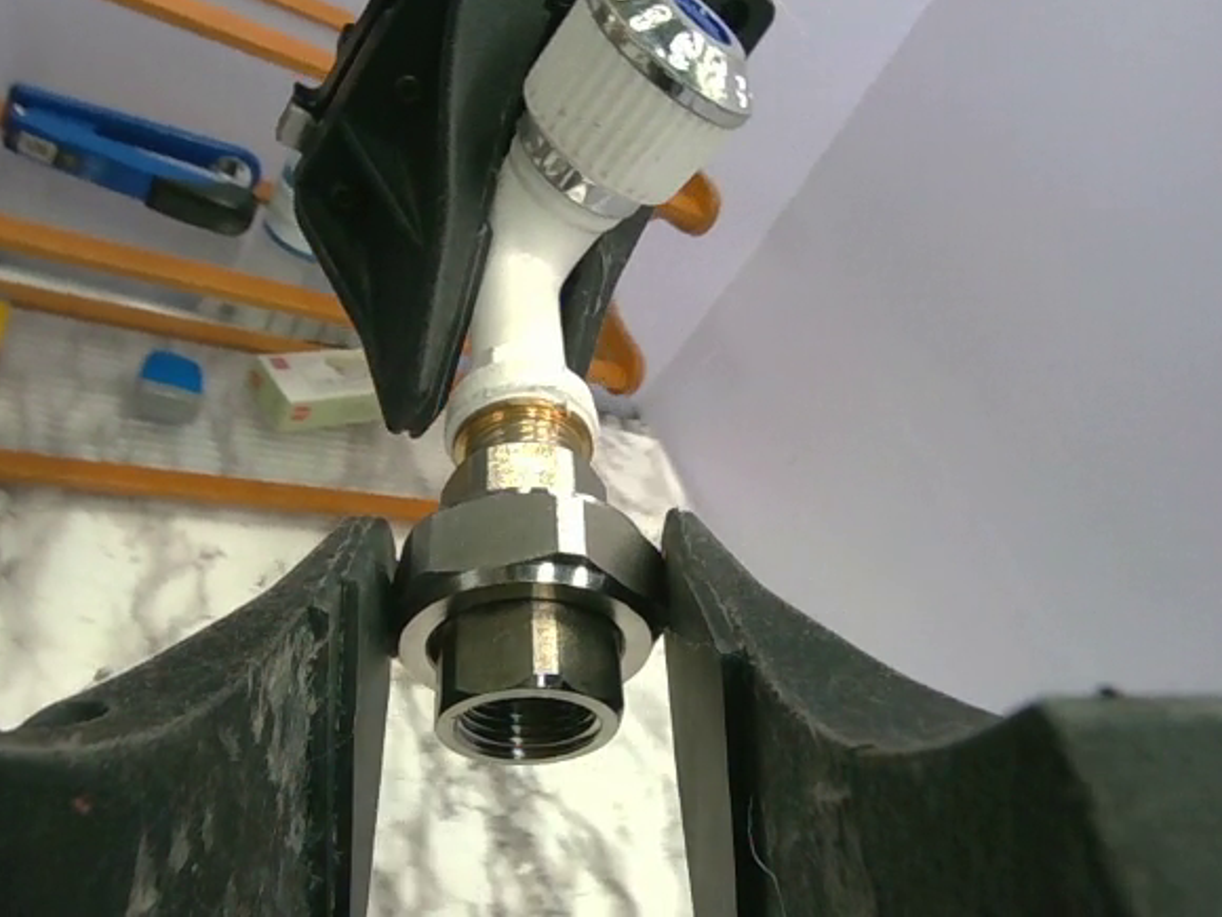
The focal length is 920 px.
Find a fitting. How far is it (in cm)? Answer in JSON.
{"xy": [527, 580], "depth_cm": 12.0}
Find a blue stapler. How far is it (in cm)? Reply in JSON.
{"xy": [167, 167], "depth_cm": 56.1}
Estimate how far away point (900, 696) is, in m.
0.07
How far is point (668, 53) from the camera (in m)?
0.16
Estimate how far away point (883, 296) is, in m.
0.81
